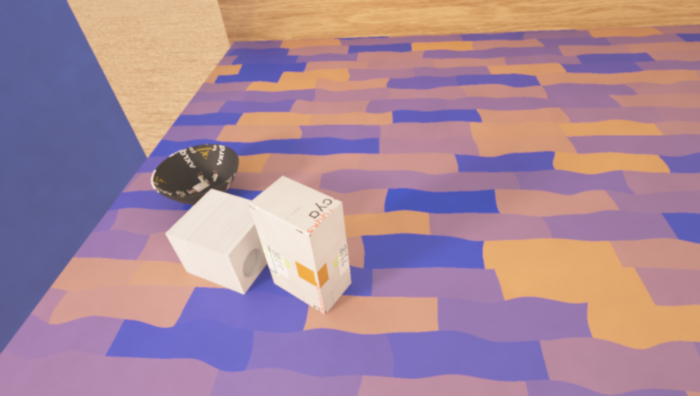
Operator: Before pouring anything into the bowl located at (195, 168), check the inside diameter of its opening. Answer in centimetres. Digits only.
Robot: 9
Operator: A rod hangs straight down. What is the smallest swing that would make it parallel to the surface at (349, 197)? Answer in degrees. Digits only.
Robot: 90
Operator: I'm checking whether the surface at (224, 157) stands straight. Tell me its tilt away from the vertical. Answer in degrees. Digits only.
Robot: 33
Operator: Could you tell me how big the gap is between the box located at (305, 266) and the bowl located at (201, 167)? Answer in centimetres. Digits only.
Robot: 11
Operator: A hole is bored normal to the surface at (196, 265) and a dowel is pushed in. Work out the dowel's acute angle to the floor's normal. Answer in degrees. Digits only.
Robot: 90
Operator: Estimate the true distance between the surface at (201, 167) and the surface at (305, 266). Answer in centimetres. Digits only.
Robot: 24
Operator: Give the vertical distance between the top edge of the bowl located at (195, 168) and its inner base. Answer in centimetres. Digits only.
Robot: 4
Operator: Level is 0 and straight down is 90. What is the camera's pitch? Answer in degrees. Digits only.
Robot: 43
